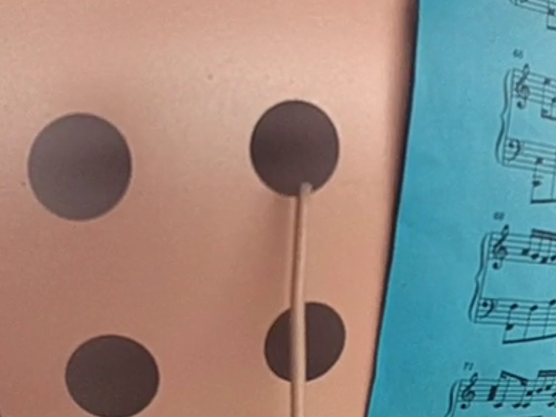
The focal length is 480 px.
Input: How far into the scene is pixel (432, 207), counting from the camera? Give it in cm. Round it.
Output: 10
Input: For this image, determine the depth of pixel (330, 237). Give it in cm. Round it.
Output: 10
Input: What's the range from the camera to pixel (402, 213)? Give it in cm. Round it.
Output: 10
